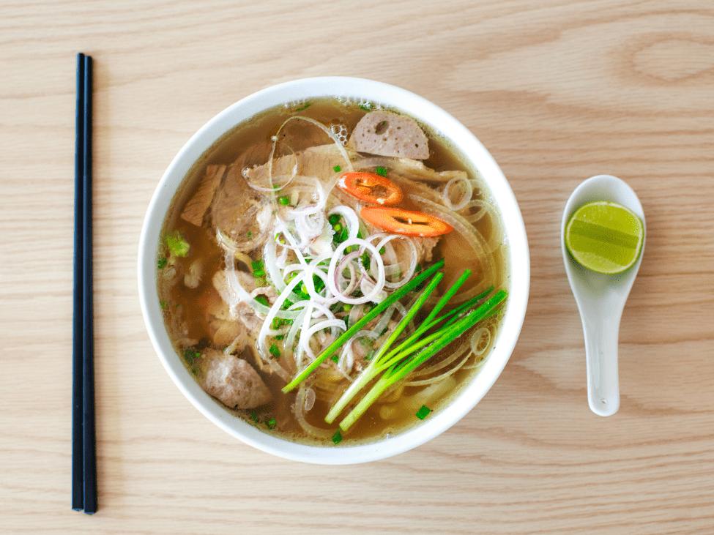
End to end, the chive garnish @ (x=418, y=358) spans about 11 cm.
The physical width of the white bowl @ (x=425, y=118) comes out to 19 cm.
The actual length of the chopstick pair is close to 25 cm.
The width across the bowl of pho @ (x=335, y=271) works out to 21 cm.
